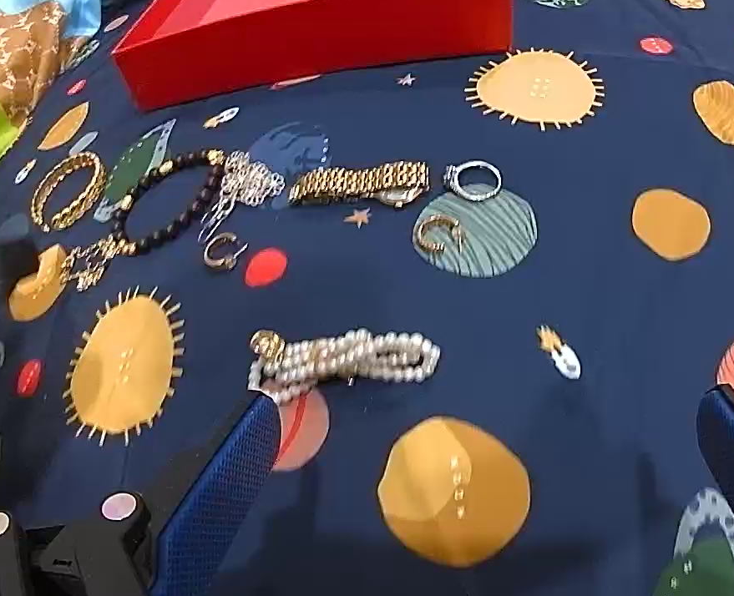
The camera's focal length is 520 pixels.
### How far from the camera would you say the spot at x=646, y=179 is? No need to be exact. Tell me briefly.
It's about 8 inches away.

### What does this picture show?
Several pieces of jewelry and a gold watch lie on a dark blue space-print cloth in front of a gripper.

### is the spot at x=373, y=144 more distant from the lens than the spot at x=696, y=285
yes

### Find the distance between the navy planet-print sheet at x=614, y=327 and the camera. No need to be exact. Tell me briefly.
6 inches from the camera.

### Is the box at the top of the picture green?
No, the box is red.

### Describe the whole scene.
Bracelets, rings, a gold watch and other jewelry are spread over a navy cloth printed with suns, planets, stars and rockets. A bundle of pearl-like strands lies nearer the camera, and a red box sits at the back. Dark gripper parts with blue textured pads come in at the lower edges.

